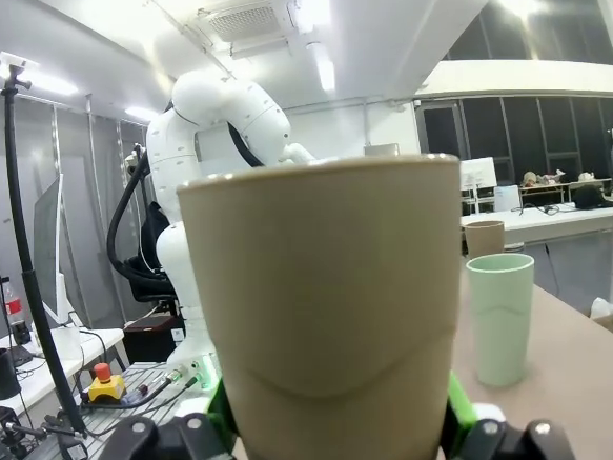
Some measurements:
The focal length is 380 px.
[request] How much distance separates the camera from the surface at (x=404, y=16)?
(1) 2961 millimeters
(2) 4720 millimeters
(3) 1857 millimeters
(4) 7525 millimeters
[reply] 1
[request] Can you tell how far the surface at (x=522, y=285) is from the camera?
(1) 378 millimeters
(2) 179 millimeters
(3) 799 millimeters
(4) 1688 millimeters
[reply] 1
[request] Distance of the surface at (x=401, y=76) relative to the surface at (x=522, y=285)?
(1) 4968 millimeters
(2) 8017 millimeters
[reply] 1
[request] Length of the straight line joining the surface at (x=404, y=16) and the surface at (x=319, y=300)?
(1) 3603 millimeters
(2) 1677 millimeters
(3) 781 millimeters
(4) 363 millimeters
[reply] 1
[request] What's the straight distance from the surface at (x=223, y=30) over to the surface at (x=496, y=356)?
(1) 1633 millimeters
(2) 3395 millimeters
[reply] 2
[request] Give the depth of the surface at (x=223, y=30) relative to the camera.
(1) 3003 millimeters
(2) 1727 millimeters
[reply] 1
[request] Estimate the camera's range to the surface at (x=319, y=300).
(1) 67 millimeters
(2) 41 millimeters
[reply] 1
